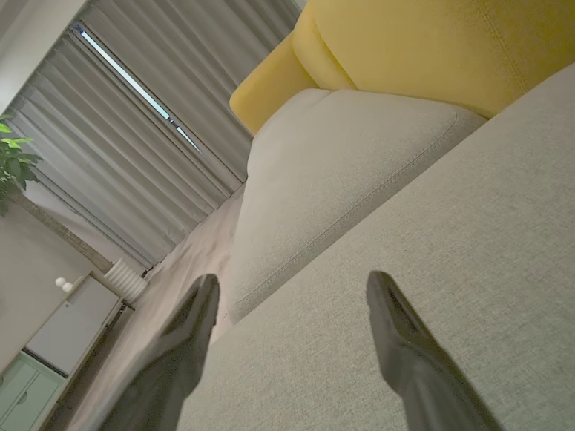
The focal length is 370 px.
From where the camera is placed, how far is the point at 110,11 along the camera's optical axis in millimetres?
3259

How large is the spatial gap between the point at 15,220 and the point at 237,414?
3581mm

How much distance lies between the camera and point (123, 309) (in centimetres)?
325.9

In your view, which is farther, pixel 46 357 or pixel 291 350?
pixel 46 357

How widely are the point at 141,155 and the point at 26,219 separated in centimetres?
115.4

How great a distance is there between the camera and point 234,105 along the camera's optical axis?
2.755m

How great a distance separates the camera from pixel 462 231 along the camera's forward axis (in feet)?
0.944

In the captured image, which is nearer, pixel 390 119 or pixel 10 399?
pixel 390 119

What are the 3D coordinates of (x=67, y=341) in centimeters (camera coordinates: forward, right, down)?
(229.9, -143.6, 82.2)

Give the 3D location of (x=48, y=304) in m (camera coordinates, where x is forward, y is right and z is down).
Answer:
(2.754, -1.852, 0.688)

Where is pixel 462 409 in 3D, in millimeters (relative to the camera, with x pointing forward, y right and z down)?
(65, 33, 37)

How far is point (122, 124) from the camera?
139.43 inches

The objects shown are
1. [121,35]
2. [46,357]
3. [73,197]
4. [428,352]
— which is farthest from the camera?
[73,197]

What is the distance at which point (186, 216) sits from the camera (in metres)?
3.838

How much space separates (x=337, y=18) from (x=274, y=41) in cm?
251.8

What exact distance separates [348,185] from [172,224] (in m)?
3.491

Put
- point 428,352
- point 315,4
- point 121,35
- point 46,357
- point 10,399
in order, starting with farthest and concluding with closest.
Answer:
point 121,35, point 46,357, point 10,399, point 315,4, point 428,352

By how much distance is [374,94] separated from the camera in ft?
3.270

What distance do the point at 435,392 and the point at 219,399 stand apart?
32.2 centimetres

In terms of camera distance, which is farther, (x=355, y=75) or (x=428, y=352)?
(x=355, y=75)

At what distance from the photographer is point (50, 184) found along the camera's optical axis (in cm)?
368.3

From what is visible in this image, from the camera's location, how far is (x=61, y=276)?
3034mm

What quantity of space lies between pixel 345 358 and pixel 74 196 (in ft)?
13.516
